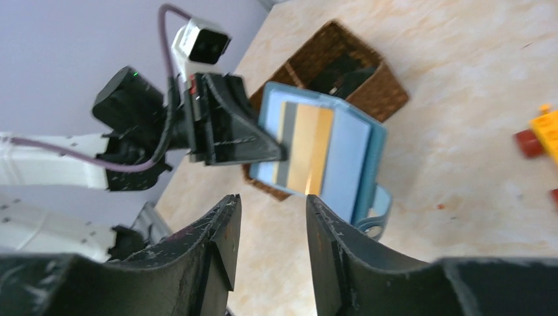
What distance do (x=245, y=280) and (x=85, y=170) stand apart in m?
0.28

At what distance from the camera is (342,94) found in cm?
46.4

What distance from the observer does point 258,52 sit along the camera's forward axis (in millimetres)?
788

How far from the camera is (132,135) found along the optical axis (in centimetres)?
33.7

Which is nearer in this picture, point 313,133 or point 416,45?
point 313,133

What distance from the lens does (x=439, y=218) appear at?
0.31 m

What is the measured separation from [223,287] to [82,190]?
0.80 meters

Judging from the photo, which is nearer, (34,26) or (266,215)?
(266,215)

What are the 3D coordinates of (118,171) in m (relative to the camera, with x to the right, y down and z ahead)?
(-0.202, 0.014, 0.355)

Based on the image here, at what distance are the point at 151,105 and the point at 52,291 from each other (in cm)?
32.6

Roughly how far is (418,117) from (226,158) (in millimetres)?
259

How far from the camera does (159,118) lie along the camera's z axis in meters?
0.33

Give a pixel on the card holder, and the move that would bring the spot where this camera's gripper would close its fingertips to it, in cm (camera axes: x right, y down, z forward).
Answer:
[358,148], offset (6.2, -2.9, 5.9)

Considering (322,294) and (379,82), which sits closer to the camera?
(322,294)

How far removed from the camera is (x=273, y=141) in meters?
0.28

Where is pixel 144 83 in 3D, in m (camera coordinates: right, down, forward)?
(-0.153, -0.086, 0.321)

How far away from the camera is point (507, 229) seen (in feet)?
0.87

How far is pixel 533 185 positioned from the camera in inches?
10.50
